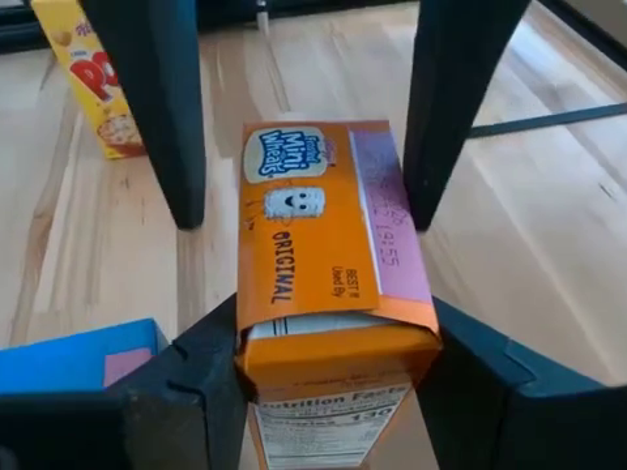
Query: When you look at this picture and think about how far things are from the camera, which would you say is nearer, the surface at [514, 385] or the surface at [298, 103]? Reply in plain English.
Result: Comparing the surface at [514, 385] with the surface at [298, 103], the nearer to the camera is the surface at [514, 385].
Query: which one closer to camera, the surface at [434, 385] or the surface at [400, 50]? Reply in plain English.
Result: The surface at [434, 385] and the surface at [400, 50] differ in depth, and the closer of them is the surface at [434, 385].
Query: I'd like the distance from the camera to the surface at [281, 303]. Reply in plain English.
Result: The surface at [281, 303] appears at a camera distance of 8.1 cm.
